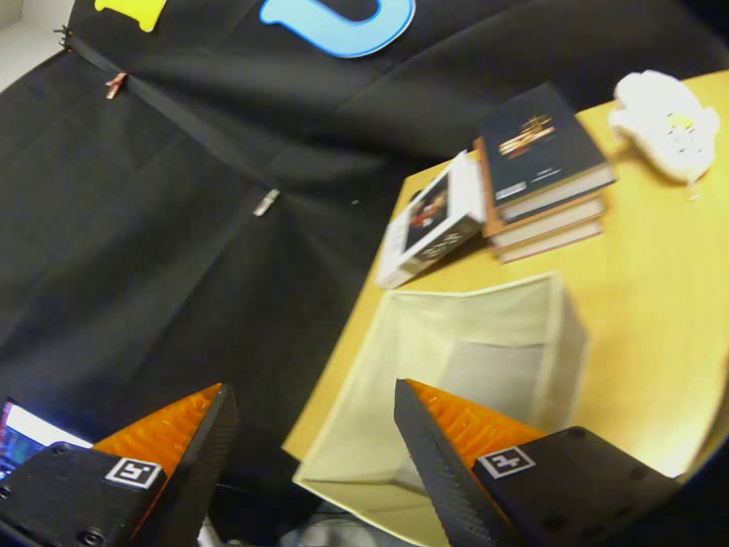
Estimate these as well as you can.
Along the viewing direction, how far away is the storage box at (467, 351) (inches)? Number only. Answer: 15.5
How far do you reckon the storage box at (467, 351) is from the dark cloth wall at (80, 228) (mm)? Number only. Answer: 954
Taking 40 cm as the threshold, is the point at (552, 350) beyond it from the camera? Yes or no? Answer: No.
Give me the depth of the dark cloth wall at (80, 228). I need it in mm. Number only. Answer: 653
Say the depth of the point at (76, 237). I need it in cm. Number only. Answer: 64.2
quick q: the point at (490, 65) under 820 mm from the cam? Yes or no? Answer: Yes.
